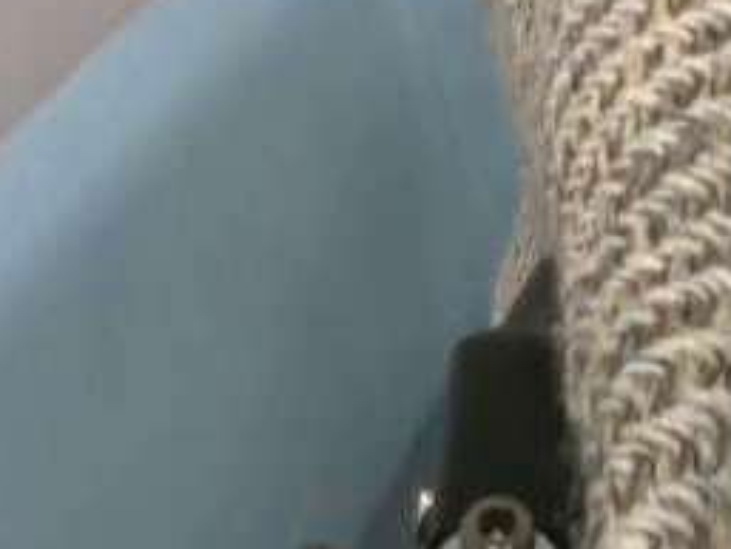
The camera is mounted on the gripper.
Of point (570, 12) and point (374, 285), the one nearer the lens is point (570, 12).
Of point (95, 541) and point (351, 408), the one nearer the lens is point (95, 541).
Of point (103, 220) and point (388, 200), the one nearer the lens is point (103, 220).
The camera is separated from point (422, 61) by 94.1 cm.
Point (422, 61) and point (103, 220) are 35.8 cm apart.
